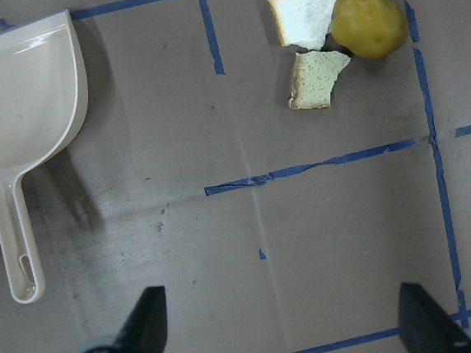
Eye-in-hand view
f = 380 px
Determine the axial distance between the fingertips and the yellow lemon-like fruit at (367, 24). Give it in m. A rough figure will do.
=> 0.27 m in the pointing direction.
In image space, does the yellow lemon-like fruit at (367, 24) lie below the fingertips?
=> No.
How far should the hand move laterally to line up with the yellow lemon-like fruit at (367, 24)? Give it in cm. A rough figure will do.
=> Roughly 11 cm right.
